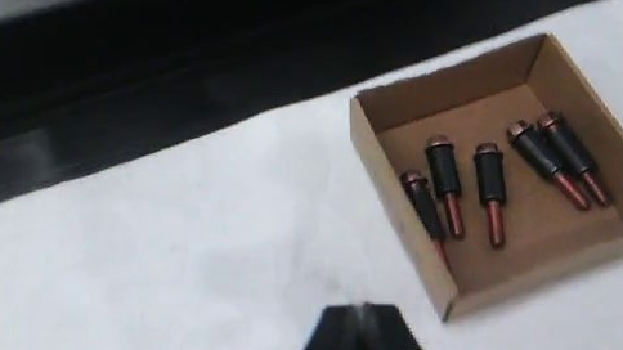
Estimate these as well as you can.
(1) width of the cardboard box (millimeters)?
Solution: Roughly 154 millimetres.
